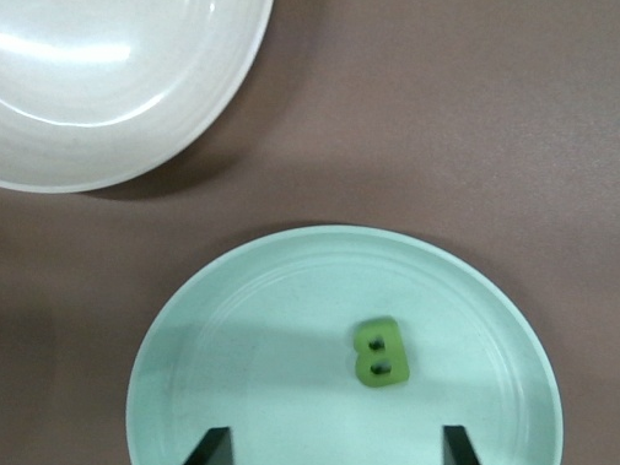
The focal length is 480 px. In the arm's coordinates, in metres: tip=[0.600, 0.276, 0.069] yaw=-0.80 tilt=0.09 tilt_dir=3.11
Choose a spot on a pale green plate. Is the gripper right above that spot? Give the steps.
Pale green plate: pixel (220, 378)
Spot straight below the gripper: (353, 369)
Gap right in the picture ≈ -0.064 m
Gap up in the picture ≈ -0.004 m
Picture right, in the arm's axes = (cos(yaw), sin(yaw)) = (cos(-0.80), sin(-0.80)) = (0.697, -0.717)
Picture up, in the arm's axes = (-sin(yaw), cos(yaw)) = (0.717, 0.697)
Move = gap right × picture right + gap up × picture up = -0.064 × (0.697, -0.717) + (-0.004) × (0.717, 0.697) = (-0.047, 0.043) m
Goal = tip + move = (0.600, 0.276) + (-0.047, 0.043) = (0.553, 0.319) m
Distance to move = √((-0.047)² + 0.043²) = 0.064 m
Lined up (within 0.02 m)? 0.064 ≥ 0.02, so no
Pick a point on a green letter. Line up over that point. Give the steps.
Green letter: pixel (381, 352)
Spot straight below the gripper: (353, 369)
Gap right in the picture ≈ 0.013 m
Gap up in the picture ≈ 0.011 m
Picture right, in the arm's axes = (cos(yaw), sin(yaw)) = (cos(-0.80), sin(-0.80)) = (0.697, -0.717)
Picture up, in the arm's axes = (-sin(yaw), cos(yaw)) = (0.717, 0.697)
Move = gap right × picture right + gap up × picture up = 0.013 × (0.697, -0.717) + 0.011 × (0.717, 0.697) = (0.017, -0.002) m
Goal = tip + move = (0.600, 0.276) + (0.017, -0.002) = (0.617, 0.274) m
Distance to move = √(0.017² + (-0.002)²) = 0.017 m
Lined up to begin with (within 0.02 m)? 0.017 < 0.02, so yes
